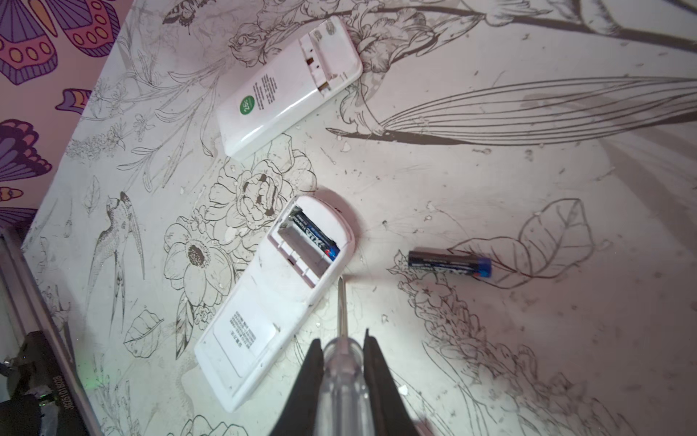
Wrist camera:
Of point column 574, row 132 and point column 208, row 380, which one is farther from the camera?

point column 208, row 380

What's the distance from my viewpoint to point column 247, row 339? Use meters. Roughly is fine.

0.17 metres

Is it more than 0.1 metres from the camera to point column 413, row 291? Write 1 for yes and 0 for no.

1

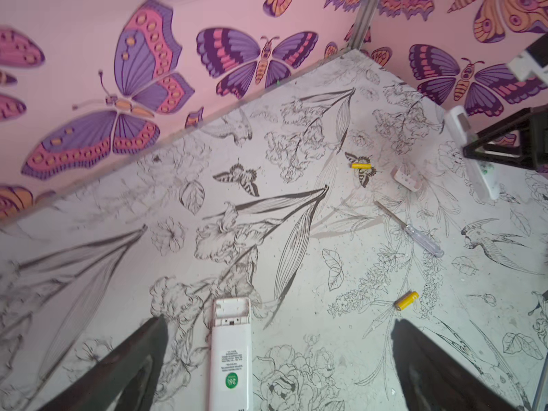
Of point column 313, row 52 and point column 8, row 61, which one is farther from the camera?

point column 313, row 52

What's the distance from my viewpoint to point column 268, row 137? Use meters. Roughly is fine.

0.51 metres

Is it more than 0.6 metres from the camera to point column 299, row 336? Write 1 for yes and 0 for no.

0

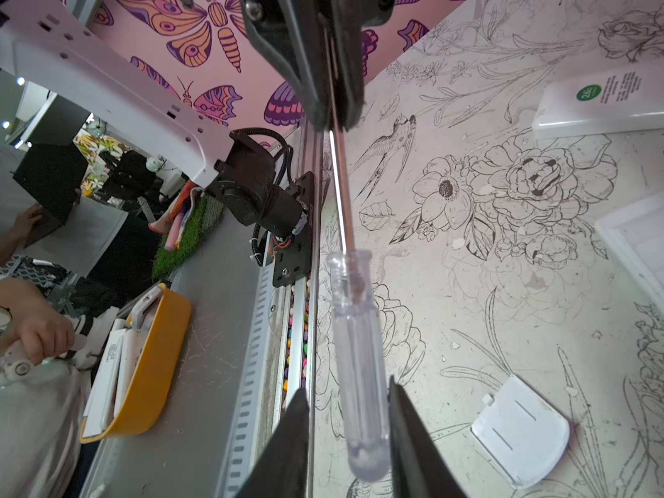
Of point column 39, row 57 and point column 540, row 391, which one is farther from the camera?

point column 39, row 57

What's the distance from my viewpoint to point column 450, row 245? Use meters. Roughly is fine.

0.26 metres

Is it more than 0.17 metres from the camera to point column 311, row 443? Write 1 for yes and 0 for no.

1

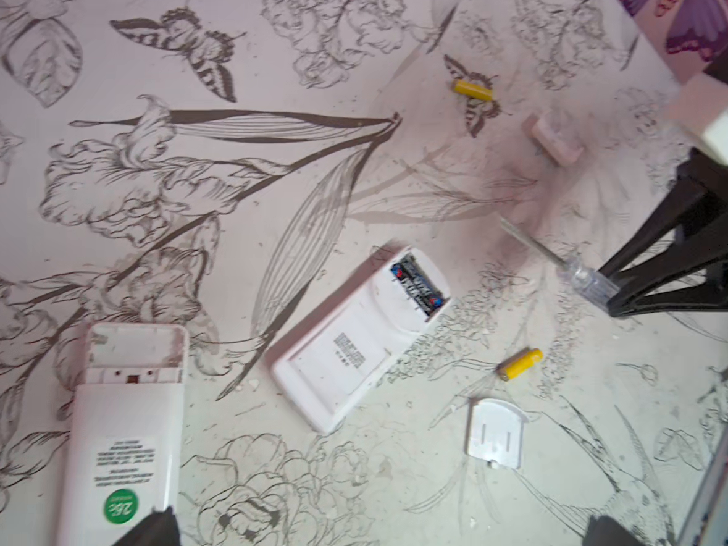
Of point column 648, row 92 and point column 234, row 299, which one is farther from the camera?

point column 648, row 92

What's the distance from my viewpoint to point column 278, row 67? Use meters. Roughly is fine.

0.36 metres

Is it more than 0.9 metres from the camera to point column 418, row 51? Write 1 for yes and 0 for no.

0

